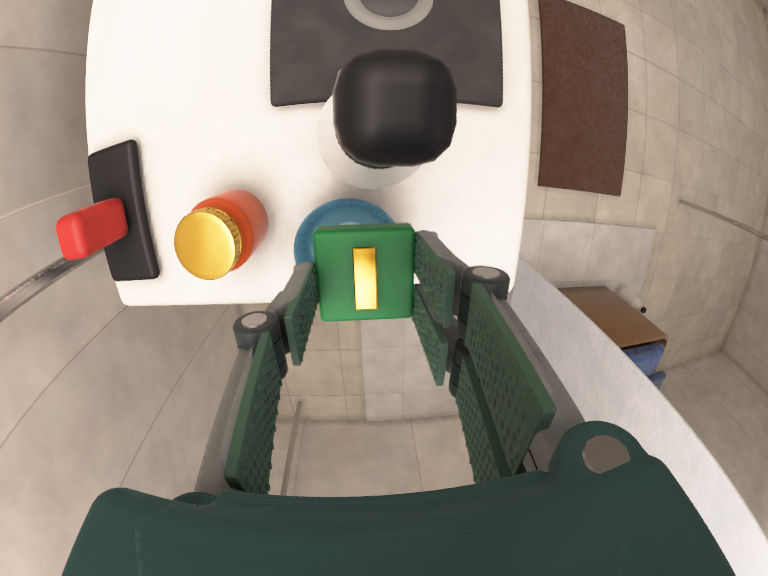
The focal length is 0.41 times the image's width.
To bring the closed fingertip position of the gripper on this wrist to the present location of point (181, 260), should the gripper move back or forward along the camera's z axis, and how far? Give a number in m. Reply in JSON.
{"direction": "forward", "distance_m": 0.073}

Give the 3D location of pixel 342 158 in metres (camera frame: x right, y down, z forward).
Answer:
(-0.021, -0.065, 0.149)

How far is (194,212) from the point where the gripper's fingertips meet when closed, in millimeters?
175

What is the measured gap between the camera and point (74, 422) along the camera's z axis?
1.204ft

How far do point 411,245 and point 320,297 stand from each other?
0.210ft

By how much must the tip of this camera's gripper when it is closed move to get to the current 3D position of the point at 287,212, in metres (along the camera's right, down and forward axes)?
(-0.095, -0.086, 0.151)

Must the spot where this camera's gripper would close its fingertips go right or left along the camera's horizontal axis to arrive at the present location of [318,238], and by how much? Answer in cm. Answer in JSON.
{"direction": "left", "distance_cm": 2.8}

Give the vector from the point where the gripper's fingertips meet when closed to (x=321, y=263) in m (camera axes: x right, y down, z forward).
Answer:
(-0.027, -0.019, 0.009)

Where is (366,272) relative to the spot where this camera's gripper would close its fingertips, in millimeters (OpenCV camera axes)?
(-1, -13, 10)

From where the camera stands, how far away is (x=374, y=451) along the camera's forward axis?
1.475 meters

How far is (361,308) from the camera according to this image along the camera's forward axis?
19.5 centimetres

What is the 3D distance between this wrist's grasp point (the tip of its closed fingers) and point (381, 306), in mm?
26

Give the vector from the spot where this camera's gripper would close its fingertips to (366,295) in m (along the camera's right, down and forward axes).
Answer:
(-0.001, 0.000, 0.016)

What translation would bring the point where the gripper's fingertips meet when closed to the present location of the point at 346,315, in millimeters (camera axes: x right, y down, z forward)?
(-14, 13, 24)

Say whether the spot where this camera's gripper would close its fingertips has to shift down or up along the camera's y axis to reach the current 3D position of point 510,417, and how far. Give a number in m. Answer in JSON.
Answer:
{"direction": "down", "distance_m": 0.029}

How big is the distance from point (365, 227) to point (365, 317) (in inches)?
2.25

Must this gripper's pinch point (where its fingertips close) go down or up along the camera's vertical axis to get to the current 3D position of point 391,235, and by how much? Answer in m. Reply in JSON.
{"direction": "up", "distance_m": 0.034}

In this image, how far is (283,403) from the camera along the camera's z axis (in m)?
1.598

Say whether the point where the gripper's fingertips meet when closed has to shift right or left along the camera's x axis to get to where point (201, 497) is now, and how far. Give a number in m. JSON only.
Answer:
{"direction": "left", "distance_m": 0.030}

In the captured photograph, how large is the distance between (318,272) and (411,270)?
0.183 ft
